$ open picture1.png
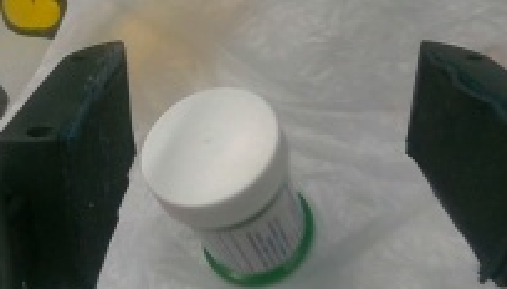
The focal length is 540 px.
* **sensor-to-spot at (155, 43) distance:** 0.257 m
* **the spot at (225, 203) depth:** 0.135 m
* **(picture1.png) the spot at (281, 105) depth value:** 0.214 m
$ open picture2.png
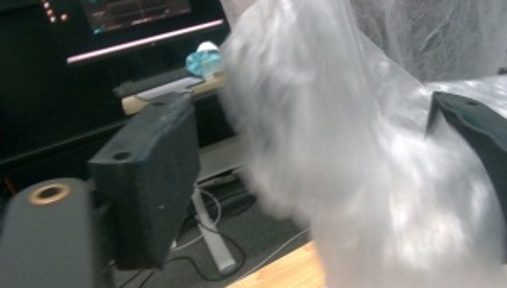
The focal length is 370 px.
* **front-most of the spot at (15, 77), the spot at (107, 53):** The spot at (107, 53)
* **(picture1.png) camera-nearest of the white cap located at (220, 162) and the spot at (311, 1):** The white cap located at (220, 162)
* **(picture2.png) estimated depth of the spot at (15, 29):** 1.591 m
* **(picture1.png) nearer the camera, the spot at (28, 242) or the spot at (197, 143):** The spot at (28, 242)
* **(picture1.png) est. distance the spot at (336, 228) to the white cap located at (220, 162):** 0.058 m
